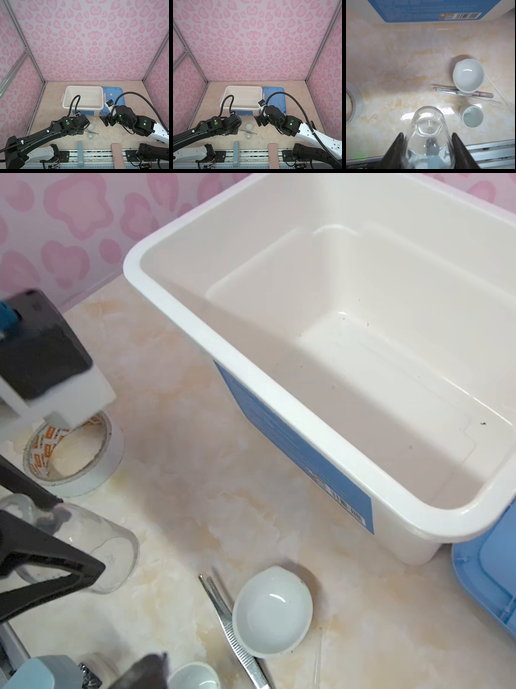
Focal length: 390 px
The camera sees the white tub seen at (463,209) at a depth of 11.3 in.
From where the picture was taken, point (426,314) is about 14.6 in away.
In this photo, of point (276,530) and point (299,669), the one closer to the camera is point (299,669).
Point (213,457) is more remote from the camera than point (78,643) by 2.5 in.
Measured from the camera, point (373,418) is 15.9 in away.
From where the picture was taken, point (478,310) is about 12.6 in away.
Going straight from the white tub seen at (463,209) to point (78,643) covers 18.4 in.
